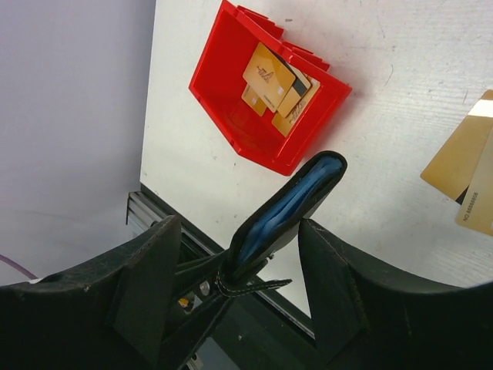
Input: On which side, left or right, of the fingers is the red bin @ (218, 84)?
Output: left
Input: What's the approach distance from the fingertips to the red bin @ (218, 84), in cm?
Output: 29.1 cm
